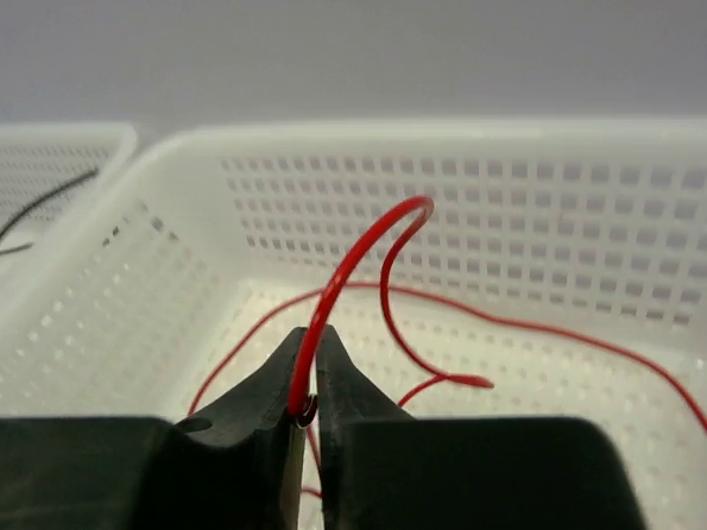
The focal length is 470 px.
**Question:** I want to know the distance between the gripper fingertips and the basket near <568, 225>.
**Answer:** 132 mm.

